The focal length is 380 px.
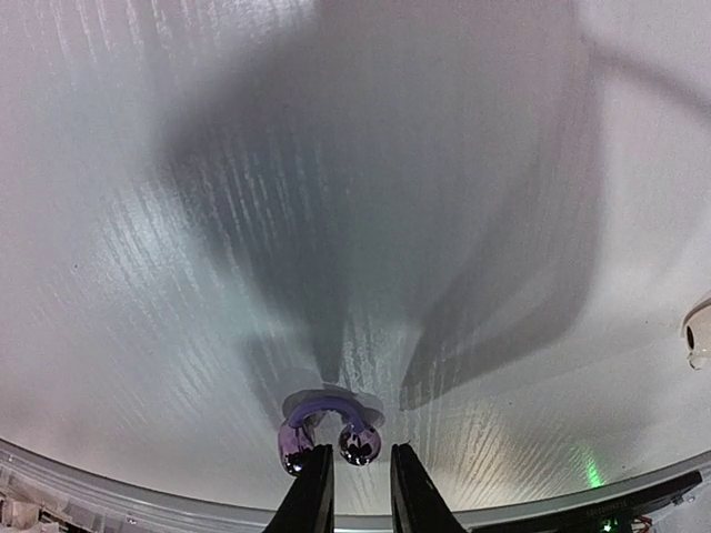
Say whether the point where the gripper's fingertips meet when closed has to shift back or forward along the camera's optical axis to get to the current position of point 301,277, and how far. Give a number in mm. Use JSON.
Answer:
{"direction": "back", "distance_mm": 21}

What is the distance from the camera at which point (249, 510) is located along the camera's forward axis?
0.184m

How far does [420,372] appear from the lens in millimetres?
89

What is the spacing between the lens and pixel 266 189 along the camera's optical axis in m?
0.061

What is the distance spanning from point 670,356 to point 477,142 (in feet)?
0.324

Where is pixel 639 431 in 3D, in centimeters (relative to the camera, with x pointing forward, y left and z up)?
(12.1, -12.1, -7.1)

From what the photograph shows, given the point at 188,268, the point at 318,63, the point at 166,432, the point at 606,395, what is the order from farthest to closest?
the point at 166,432
the point at 606,395
the point at 188,268
the point at 318,63

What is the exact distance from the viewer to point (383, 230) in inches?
2.55

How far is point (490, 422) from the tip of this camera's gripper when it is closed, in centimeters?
4.2

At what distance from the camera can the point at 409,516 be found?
0.061 metres

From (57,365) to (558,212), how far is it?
0.155 meters

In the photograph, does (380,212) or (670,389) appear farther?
(670,389)

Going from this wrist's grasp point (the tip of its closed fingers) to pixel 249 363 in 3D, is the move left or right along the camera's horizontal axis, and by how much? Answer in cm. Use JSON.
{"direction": "left", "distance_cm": 2.8}

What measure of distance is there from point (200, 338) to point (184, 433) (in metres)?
0.062

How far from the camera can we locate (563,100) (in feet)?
0.159

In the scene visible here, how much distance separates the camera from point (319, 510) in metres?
0.064

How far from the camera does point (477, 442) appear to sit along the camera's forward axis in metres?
0.114

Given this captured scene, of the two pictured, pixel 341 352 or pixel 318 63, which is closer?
pixel 318 63

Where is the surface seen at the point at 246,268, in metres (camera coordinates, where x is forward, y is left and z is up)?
(0.071, 0.021, -0.001)

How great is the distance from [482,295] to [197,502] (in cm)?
22.0

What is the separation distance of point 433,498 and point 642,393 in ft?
0.299

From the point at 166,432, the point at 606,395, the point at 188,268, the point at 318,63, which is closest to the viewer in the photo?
the point at 318,63

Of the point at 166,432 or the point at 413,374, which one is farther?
the point at 166,432

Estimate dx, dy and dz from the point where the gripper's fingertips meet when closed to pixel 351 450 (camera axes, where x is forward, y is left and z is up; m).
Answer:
(0.005, 0.003, 0.000)

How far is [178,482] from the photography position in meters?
0.162

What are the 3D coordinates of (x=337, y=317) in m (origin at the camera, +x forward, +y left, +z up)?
(0.078, 0.004, -0.011)

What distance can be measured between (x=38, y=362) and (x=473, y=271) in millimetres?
148
